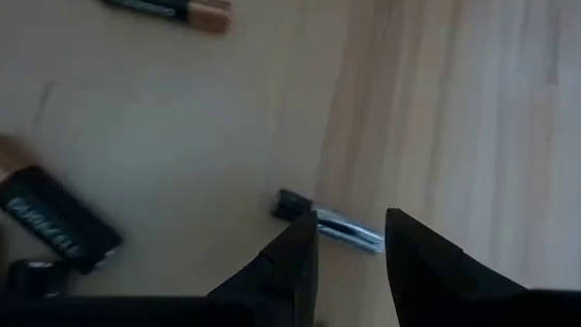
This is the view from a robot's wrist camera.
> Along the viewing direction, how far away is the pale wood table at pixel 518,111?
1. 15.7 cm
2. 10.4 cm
1
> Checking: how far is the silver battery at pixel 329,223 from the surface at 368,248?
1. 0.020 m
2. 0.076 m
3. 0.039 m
1
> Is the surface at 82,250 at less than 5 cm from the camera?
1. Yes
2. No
2
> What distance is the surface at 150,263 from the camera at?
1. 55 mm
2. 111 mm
2
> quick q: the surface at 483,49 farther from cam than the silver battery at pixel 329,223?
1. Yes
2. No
1
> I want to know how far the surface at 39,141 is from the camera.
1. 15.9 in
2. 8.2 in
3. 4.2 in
3
